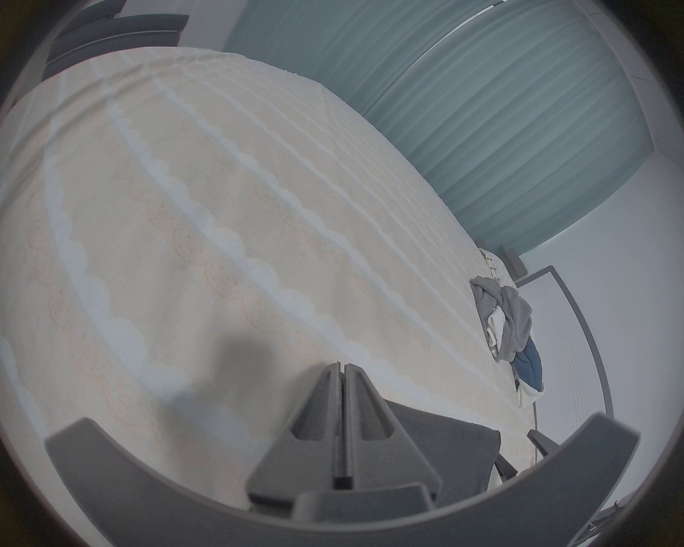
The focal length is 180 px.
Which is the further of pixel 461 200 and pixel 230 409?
pixel 461 200

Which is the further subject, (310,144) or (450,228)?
(450,228)

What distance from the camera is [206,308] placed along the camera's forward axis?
0.080 m

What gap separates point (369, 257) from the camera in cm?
18.6

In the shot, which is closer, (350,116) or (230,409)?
(230,409)

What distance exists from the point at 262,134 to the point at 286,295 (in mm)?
198

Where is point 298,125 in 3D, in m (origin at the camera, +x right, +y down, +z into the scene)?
(-0.069, -0.241, 0.244)

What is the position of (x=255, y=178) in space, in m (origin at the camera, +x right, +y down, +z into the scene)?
(-0.074, -0.082, 0.140)

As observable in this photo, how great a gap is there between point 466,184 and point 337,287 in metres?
1.468

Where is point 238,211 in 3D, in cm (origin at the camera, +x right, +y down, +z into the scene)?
(-7.2, -4.4, 11.7)

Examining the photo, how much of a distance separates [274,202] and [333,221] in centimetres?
6.0

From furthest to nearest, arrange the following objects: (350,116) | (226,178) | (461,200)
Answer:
(461,200), (350,116), (226,178)

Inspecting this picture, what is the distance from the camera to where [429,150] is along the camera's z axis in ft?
3.425

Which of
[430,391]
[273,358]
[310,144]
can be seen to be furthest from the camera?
[310,144]

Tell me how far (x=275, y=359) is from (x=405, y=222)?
298 mm

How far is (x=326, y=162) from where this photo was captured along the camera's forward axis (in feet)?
0.761

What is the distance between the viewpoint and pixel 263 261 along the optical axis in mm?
113

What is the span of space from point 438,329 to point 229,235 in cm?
24.2

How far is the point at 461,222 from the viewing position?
1277 mm

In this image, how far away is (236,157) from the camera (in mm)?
136

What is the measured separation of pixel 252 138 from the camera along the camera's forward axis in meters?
0.161

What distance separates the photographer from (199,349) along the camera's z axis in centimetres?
7.0
